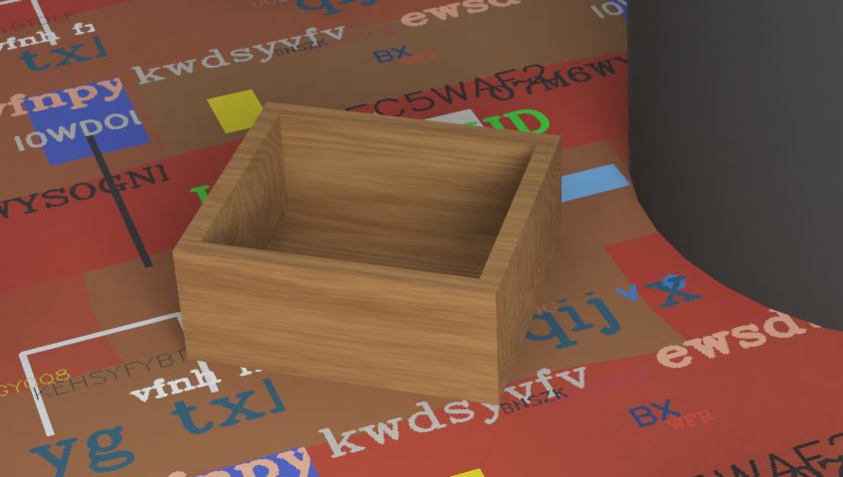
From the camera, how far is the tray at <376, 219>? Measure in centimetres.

About 64.9 cm

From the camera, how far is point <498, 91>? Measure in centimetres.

About 71.4 cm

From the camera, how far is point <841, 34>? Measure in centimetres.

About 54.3 cm

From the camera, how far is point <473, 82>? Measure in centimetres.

About 72.0 cm

